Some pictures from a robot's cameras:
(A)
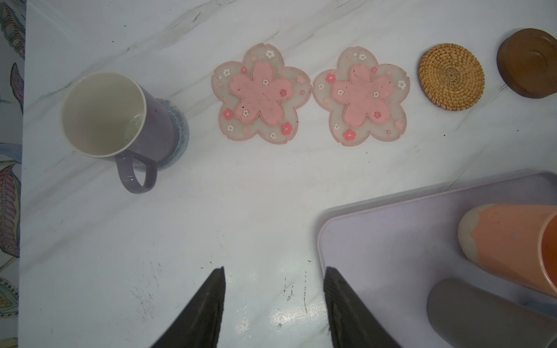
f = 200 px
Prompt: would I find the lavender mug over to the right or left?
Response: left

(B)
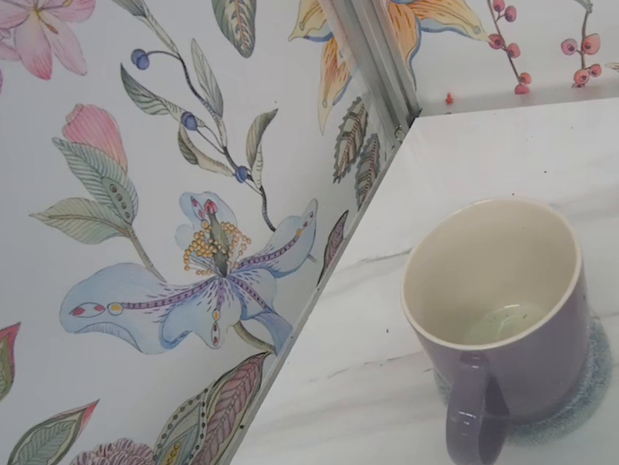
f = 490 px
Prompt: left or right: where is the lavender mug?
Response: right

